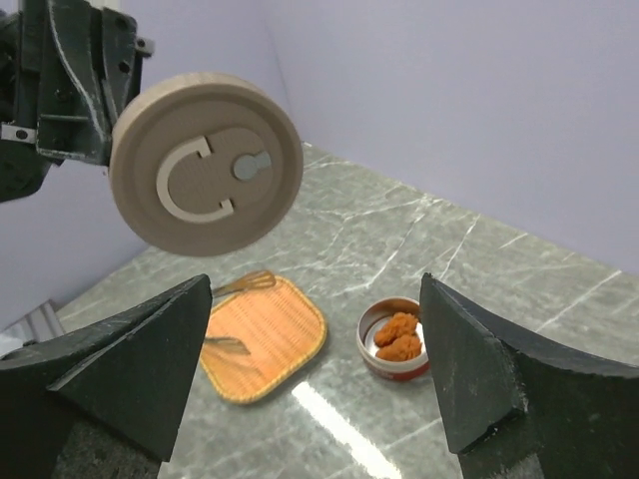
Q1. width check, the brown lid vs 0.08 meters: is it wider
Write 1 for yes and 0 for no.
A1. 1

Q2. Estimate how far the round container at 402,371 lies from the brown lid at 207,160 in the physical scene. Measure in metres. Tell me briefly.
A2. Around 0.415 meters.

Q3. Distance of the round container at 402,371 from the lens? Measure in metres. Tell me briefly.
A3. Depth: 0.529 meters.

Q4. What is the depth value of the brown lid? Measure in metres. Tell me briefly.
A4. It's roughly 0.226 meters from the lens.

